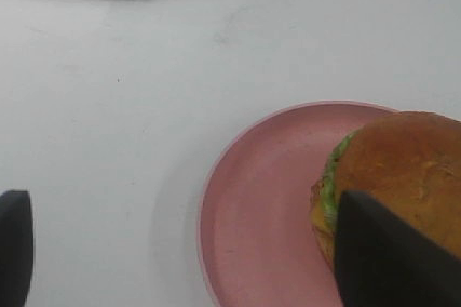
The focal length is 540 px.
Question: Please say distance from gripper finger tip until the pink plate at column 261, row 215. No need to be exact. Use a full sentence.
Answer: The separation between the fingertips and the pink plate at column 261, row 215 measures 28cm.

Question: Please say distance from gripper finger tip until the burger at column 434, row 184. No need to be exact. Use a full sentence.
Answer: The separation between the fingertips and the burger at column 434, row 184 measures 21cm.

